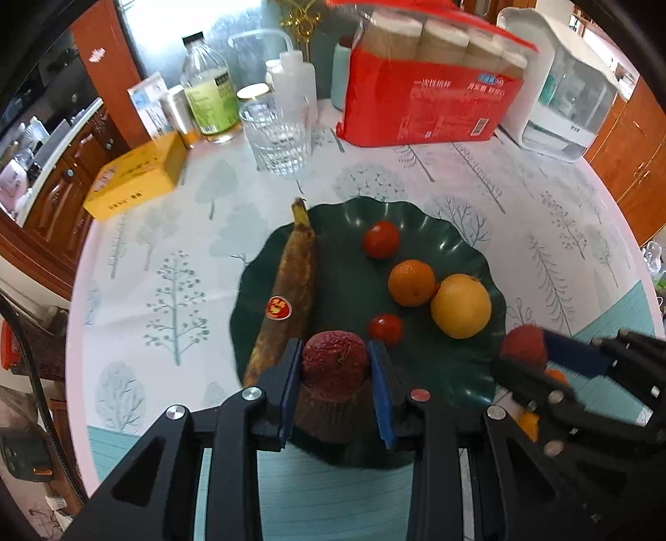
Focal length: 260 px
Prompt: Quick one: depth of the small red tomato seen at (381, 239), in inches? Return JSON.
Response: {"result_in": 8.7}

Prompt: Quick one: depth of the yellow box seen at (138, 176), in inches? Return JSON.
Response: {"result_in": 10.1}

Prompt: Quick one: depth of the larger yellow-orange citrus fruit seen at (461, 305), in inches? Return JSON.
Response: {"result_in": 6.9}

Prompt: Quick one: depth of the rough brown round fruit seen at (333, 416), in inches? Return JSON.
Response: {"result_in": 5.5}

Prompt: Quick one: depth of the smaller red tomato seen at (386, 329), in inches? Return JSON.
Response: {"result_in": 7.4}

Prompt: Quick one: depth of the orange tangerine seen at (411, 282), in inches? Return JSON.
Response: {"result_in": 7.6}

